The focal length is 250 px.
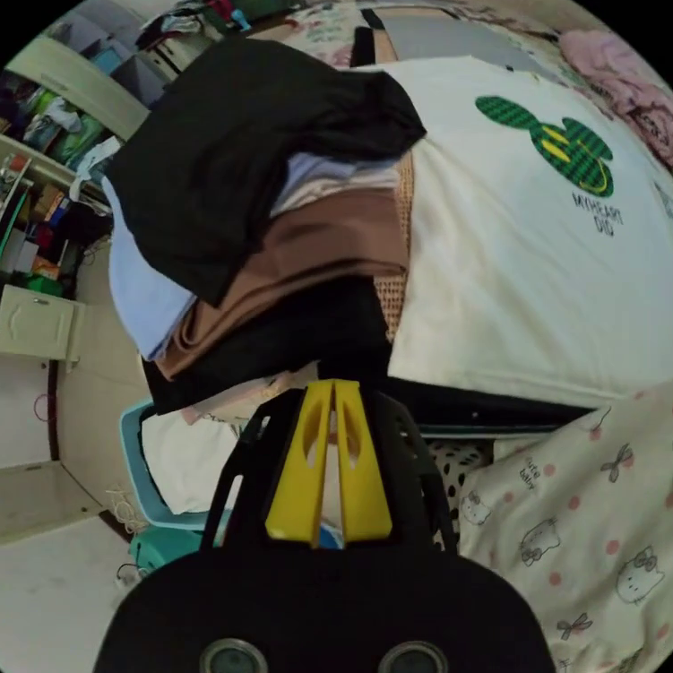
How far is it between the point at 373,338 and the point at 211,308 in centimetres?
16.6

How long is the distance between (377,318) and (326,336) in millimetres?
61

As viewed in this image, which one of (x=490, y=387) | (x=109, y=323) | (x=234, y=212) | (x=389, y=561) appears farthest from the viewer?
(x=109, y=323)

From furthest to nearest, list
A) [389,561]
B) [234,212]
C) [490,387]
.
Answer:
[490,387] > [234,212] > [389,561]

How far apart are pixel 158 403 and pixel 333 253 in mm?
344

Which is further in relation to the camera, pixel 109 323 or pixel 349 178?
pixel 109 323

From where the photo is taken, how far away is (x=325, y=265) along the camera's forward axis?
21.1 centimetres

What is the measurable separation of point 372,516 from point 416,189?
1.330 feet

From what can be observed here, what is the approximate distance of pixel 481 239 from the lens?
0.979ft

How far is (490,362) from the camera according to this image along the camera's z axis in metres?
0.275

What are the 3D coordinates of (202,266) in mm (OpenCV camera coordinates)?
(-115, -64, 198)

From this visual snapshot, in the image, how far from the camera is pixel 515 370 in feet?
0.866

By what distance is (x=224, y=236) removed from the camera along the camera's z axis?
17.7 centimetres

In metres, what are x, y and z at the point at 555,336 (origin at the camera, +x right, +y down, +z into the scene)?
(0.279, -0.012, 0.253)

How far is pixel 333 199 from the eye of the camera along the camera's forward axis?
222 millimetres

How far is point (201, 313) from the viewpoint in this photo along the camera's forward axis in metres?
0.231

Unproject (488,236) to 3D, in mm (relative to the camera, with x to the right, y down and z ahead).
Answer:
(204, -142, 296)

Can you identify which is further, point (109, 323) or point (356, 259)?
point (109, 323)

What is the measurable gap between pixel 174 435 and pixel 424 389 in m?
0.920

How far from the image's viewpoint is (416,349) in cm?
30.5

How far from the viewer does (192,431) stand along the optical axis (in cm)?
76.3

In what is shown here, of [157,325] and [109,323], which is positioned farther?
[109,323]

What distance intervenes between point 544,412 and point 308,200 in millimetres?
369
